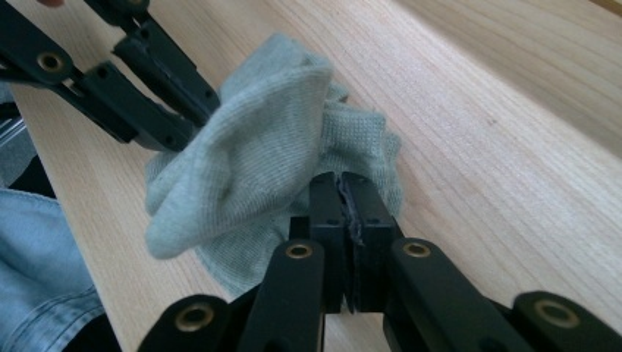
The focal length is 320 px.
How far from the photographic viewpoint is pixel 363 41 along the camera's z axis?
13.3 cm

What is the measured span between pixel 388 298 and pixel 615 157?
3.57 inches

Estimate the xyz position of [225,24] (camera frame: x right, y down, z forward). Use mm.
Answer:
(-42, -74, 154)

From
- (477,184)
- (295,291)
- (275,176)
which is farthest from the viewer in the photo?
(477,184)

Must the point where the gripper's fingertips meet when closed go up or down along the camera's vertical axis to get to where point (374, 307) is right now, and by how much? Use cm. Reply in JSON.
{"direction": "down", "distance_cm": 2.2}

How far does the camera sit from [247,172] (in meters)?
0.079

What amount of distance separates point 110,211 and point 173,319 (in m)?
0.111

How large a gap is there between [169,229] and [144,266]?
0.058 meters

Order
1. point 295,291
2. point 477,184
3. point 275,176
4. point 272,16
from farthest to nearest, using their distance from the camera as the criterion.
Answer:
point 272,16
point 477,184
point 275,176
point 295,291

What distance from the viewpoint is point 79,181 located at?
148 mm

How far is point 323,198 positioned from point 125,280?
0.100 m

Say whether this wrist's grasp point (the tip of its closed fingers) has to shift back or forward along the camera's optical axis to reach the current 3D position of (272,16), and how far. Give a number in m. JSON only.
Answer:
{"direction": "forward", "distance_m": 0.036}

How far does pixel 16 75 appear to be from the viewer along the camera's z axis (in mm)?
85

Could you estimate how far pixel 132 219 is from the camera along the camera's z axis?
0.443 feet

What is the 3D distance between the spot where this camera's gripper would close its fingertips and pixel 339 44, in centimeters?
6.7

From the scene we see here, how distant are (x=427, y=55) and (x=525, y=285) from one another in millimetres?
88

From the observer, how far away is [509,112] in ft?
0.364

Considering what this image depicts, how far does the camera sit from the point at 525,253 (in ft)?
0.320

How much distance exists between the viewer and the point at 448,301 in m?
0.050

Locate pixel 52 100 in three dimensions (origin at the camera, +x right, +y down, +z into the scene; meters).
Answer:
(-0.138, -0.040, 0.169)

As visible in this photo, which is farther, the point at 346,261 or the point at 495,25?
the point at 495,25

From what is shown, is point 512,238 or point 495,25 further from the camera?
point 495,25

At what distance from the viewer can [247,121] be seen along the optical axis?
0.244 ft

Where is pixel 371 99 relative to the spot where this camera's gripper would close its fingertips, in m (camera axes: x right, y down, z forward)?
(0.015, -0.037, 0.012)

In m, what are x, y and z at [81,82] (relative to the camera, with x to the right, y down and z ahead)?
(-0.066, -0.027, 0.092)

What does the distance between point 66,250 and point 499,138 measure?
0.972 ft

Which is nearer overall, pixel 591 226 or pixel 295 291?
pixel 295 291
